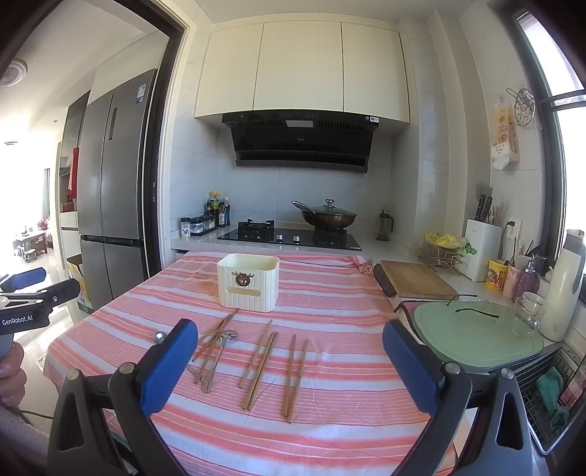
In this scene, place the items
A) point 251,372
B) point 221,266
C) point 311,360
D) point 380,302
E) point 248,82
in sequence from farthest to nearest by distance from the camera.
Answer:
point 248,82, point 380,302, point 221,266, point 311,360, point 251,372

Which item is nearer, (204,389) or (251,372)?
(204,389)

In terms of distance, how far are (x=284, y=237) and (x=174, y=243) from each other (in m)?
0.60

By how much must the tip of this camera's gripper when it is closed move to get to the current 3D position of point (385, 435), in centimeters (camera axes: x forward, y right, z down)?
(10.2, 14.4, 23.9)

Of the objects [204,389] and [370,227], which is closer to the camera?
[204,389]

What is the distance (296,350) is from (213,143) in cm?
149.7

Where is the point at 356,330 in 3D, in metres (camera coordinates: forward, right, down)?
(0.521, 0.167, 0.194)

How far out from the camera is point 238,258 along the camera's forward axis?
0.68 meters

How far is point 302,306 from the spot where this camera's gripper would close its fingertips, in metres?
0.53

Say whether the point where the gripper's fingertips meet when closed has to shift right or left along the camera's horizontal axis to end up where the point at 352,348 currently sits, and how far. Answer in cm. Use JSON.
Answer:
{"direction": "right", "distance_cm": 14.1}

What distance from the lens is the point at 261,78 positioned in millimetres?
996

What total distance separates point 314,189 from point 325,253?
661mm

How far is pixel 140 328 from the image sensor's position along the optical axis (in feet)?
1.46

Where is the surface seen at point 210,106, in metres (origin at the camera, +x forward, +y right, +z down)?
(1.072, -0.470, -0.877)

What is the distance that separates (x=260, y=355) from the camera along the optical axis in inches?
16.84

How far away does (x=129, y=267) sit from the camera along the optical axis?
112.3 centimetres

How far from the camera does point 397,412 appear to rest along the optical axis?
0.891 feet

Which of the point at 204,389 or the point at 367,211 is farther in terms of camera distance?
the point at 367,211

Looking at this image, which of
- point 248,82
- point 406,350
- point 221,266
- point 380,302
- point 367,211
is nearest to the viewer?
point 406,350

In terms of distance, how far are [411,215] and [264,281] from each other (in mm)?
873

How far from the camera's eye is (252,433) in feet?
0.79

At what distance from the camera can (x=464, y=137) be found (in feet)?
2.31

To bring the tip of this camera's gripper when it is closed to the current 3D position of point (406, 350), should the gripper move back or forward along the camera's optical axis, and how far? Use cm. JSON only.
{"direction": "back", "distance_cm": 4.4}

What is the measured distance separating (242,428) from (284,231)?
4.064 feet

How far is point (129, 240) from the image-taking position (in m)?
1.08

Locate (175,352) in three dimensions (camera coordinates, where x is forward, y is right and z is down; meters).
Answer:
(0.086, -0.052, 0.045)

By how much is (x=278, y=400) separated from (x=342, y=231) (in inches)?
40.34
